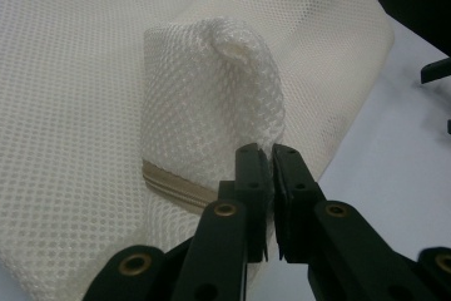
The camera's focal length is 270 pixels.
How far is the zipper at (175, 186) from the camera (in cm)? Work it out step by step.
True size ≈ 1.3 cm
Endpoints: (171, 198), (180, 177)
Apparent size = √((180 − 171)² + (198 − 177)²) = 23 px
Depth = focal length × true size / apparent size = 270 × 1.3 / 23 = 15.3 cm
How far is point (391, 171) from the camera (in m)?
0.246
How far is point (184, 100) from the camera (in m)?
0.141
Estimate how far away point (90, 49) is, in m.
0.205
